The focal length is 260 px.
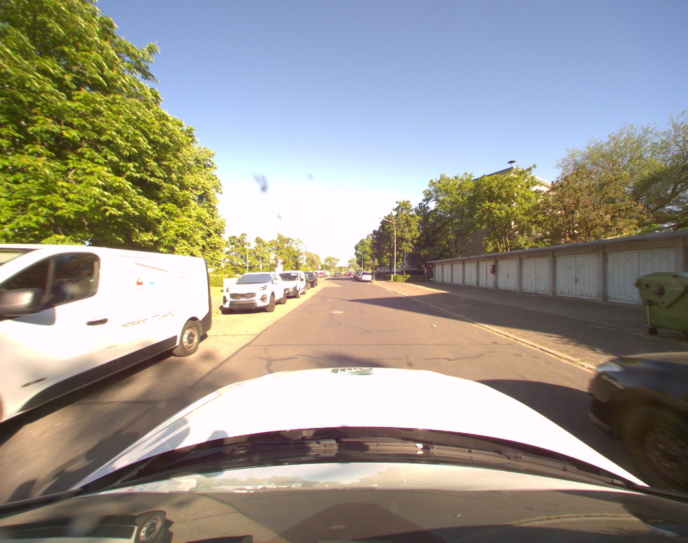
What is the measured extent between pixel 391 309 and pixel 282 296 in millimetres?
5418

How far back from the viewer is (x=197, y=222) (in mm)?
10587

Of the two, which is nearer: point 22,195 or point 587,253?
point 22,195

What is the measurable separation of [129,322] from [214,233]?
23823 millimetres

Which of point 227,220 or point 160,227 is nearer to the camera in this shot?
point 160,227

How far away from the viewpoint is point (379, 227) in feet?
128

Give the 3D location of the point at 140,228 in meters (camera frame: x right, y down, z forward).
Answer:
(-6.94, -1.38, 8.56)

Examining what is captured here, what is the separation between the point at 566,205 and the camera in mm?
20823

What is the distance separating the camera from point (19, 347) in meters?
2.36

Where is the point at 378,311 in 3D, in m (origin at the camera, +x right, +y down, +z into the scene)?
(1.14, 1.60, 9.89)

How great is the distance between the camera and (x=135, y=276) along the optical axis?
371cm

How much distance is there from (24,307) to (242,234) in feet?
175

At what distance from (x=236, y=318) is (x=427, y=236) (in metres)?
34.6

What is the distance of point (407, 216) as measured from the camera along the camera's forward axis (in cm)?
3716

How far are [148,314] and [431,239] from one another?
148 ft

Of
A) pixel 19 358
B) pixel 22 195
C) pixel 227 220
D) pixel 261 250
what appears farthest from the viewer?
pixel 261 250

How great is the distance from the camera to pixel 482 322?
7.96 m

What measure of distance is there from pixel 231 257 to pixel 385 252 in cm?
3028

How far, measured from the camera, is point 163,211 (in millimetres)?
10119

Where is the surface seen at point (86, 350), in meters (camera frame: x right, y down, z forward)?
(-3.02, 0.92, 2.96)

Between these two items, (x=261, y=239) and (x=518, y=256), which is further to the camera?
(x=261, y=239)

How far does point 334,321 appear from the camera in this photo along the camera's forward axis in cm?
796

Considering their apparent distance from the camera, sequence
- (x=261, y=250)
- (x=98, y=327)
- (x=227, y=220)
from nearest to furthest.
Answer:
(x=98, y=327), (x=227, y=220), (x=261, y=250)
